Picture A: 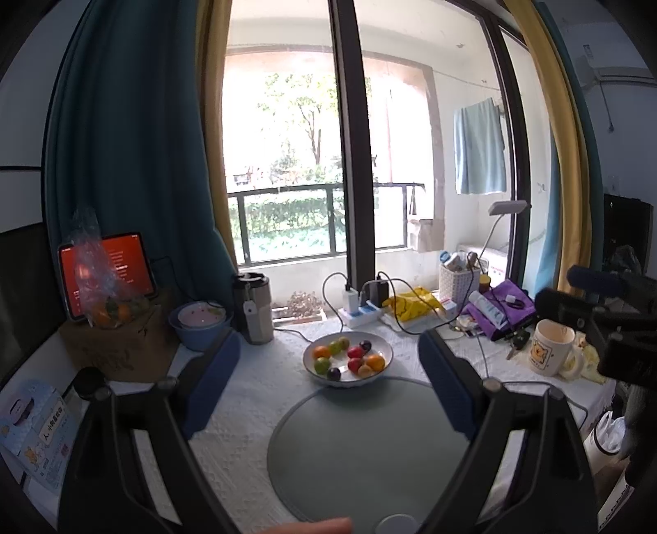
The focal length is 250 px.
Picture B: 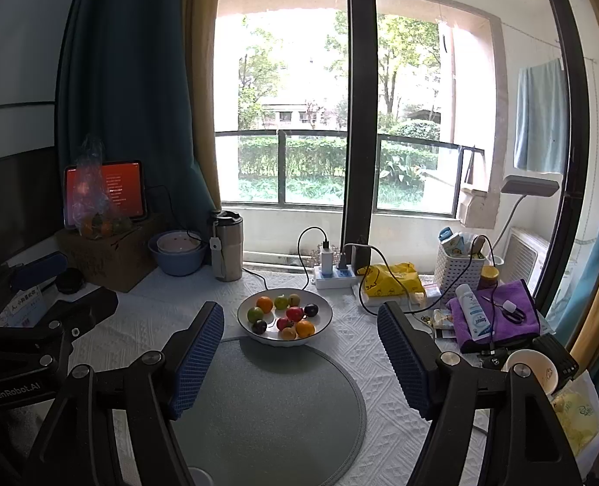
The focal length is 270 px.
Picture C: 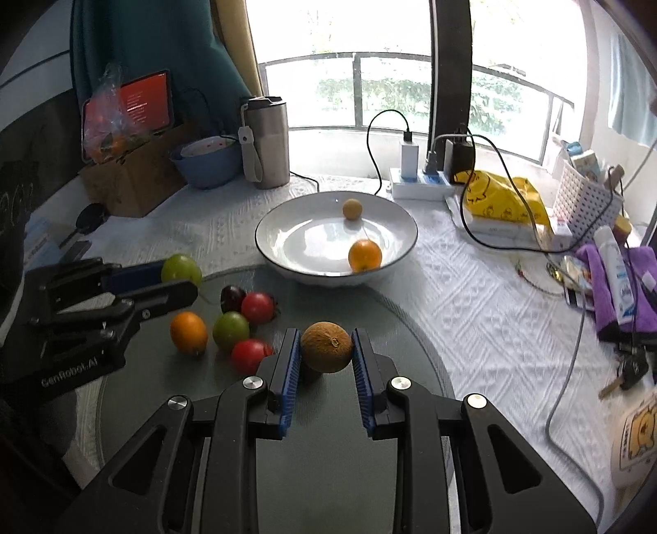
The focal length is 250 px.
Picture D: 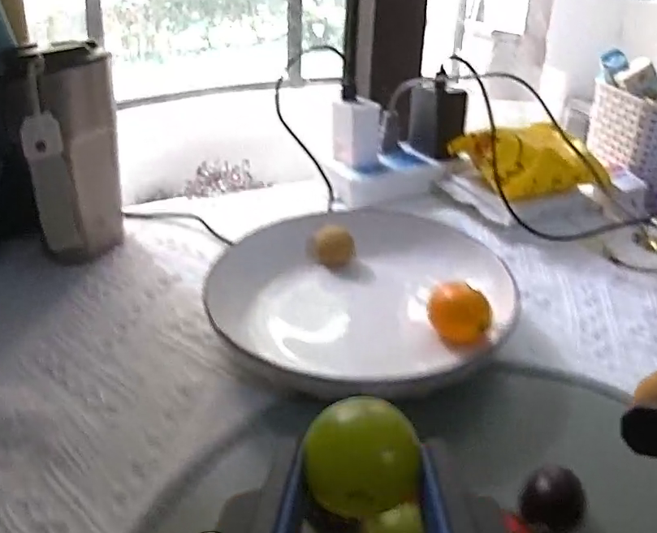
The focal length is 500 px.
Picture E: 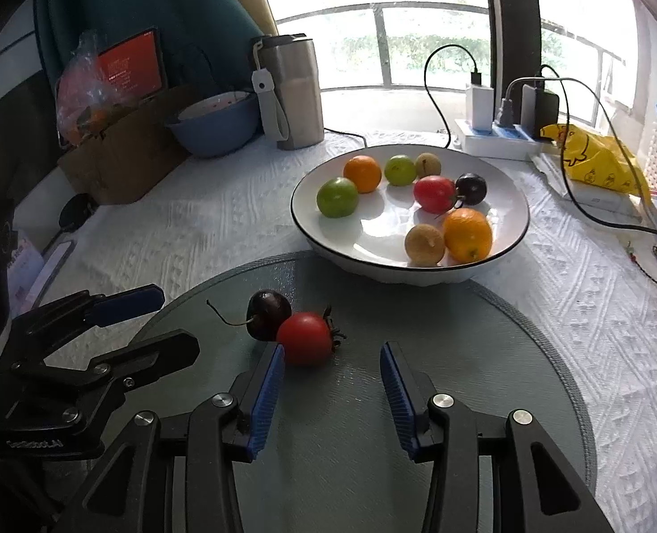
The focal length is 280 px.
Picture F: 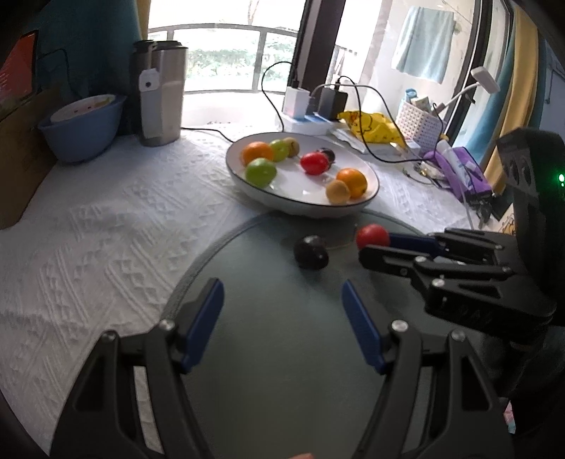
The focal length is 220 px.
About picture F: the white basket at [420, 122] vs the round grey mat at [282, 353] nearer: the round grey mat
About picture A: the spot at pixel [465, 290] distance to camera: 0.604 m
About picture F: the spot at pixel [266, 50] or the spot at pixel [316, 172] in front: the spot at pixel [316, 172]
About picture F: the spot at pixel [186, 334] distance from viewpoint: 0.069 m
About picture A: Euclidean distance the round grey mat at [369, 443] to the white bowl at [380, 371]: 0.138 m
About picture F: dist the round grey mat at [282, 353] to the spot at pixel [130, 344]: 0.087 m
